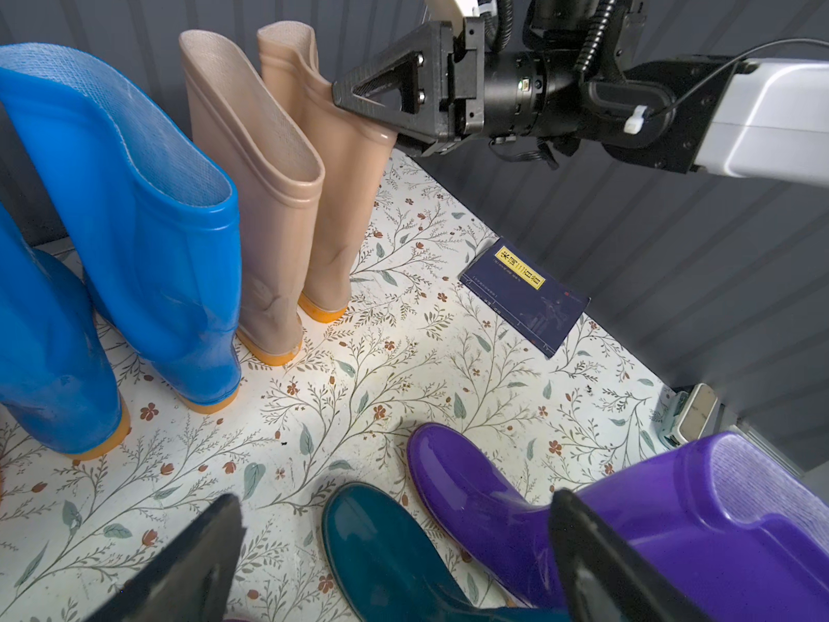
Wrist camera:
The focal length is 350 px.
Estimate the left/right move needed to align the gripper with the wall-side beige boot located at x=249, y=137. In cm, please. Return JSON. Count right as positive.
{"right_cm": -8.6}
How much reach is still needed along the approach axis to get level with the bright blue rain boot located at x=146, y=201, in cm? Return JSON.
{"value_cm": 11.7}
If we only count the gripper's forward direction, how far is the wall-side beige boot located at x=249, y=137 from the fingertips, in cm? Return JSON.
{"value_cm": 16.9}
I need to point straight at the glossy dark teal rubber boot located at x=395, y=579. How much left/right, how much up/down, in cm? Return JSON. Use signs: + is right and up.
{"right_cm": 0.2, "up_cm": -21.9}
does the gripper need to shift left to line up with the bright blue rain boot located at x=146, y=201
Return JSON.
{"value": true}
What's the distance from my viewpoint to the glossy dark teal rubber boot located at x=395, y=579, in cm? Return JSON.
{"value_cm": 28.0}
